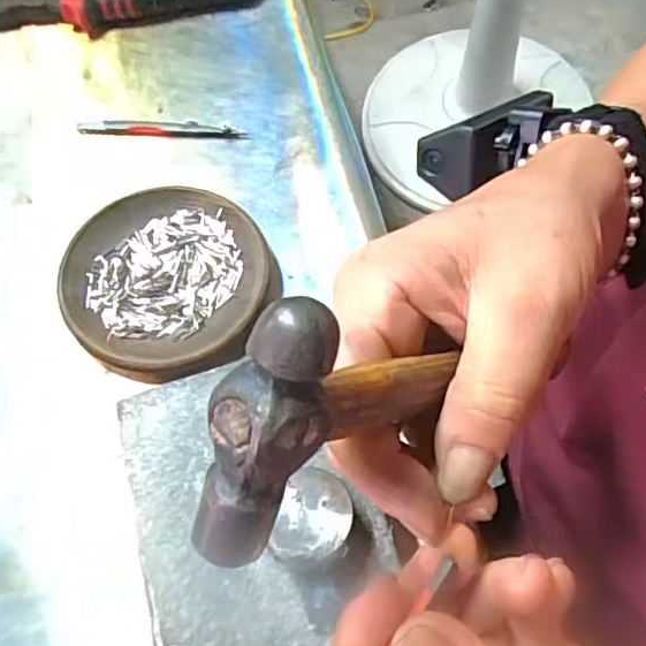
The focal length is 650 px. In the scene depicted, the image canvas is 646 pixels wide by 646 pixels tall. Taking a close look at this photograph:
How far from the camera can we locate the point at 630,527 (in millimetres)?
292

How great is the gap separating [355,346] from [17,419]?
242 mm

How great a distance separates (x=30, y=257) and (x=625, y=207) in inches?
12.64

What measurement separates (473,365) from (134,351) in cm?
22.0

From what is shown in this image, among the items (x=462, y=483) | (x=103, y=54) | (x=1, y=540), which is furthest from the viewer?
(x=103, y=54)

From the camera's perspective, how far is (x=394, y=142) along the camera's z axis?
3.322 ft

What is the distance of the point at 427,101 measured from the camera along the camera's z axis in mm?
1070

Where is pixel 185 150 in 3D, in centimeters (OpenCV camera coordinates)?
(-8.6, -10.8, 41.2)

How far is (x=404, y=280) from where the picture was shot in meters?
0.18

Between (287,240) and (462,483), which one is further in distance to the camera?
(287,240)

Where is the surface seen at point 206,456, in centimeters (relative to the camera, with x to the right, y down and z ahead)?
(-4.9, 5.6, 27.1)

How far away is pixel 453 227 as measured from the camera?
0.19 m

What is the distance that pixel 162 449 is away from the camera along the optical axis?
0.893ft

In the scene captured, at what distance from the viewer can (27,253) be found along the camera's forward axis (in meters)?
0.39

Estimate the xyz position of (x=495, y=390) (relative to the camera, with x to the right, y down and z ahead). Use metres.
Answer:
(0.046, 0.018, 0.171)

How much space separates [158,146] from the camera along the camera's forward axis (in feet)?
1.35

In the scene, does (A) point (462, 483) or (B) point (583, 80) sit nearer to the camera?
(A) point (462, 483)

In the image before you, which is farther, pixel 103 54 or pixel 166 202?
pixel 103 54

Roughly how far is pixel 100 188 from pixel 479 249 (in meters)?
0.29

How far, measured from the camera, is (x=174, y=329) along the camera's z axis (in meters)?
0.35

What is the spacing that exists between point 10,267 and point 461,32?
95.0 cm

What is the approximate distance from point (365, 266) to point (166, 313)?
20.1cm

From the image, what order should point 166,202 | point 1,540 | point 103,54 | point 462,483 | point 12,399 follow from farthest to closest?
point 103,54 → point 166,202 → point 12,399 → point 1,540 → point 462,483
